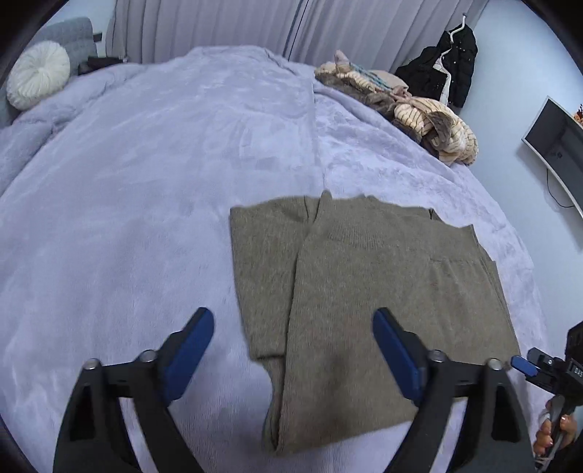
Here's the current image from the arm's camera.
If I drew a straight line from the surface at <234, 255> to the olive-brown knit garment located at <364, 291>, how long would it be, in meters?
0.129
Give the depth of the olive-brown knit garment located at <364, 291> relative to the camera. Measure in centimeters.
21.1
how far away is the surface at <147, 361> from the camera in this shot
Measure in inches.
2.4
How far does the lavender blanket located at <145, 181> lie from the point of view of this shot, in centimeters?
21.0
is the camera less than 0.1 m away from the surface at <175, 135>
no
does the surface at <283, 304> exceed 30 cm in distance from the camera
no
